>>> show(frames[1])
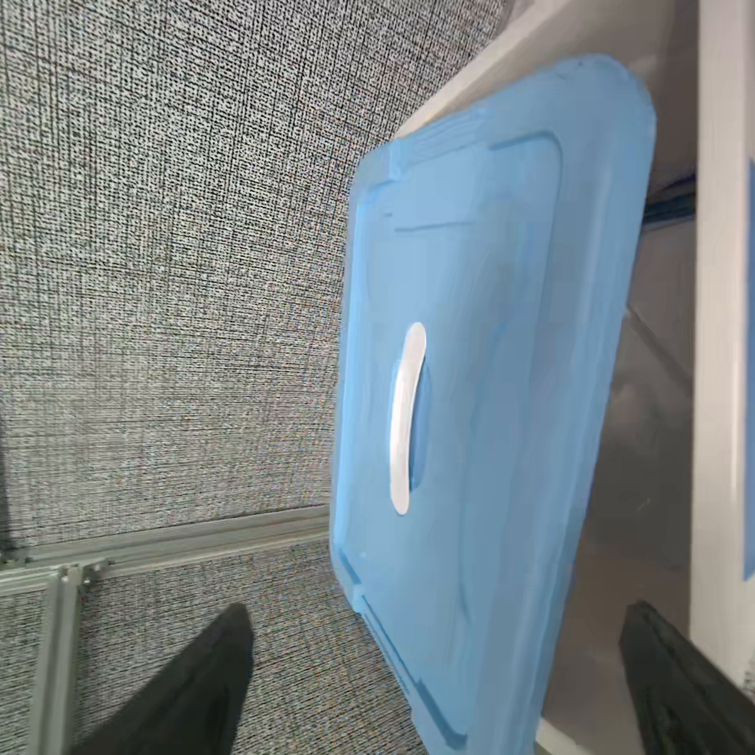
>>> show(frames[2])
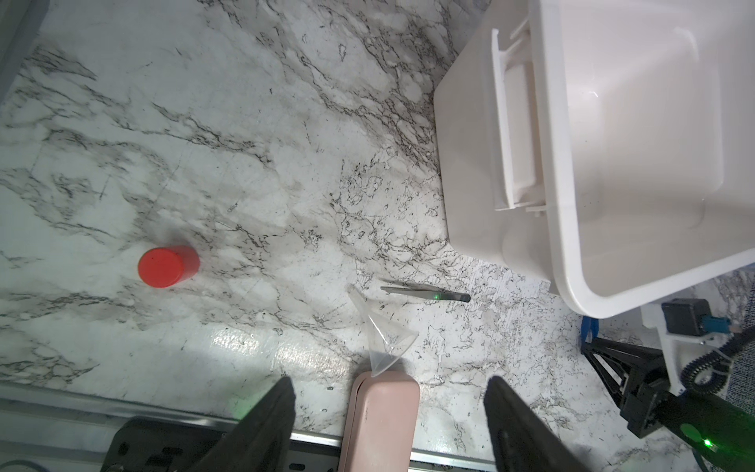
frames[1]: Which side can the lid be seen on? Right
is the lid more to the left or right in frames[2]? Left
